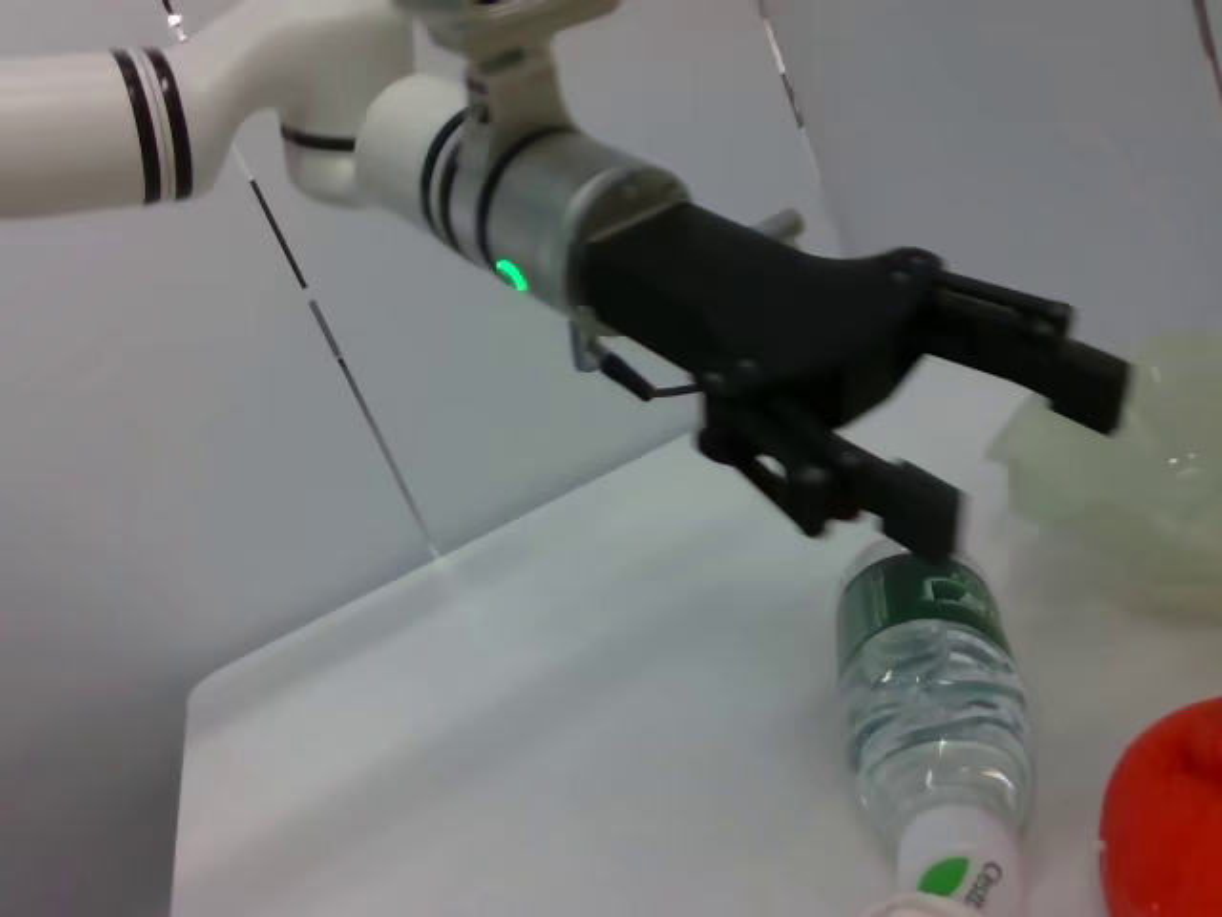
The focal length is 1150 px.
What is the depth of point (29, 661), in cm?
82.1
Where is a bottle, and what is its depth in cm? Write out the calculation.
Position in the image: (930, 688)
Opposite edges: (849, 744), (1027, 717)
Size in pixels = √((1027 − 849)² + (744 − 717)²) = 180 px
Physical size ≈ 5.5 cm
Depth = focal length × physical size / size in pixels = 1150 × 5.5 / 180 = 35.1 cm
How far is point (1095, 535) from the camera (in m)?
0.439
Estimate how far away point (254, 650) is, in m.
0.865
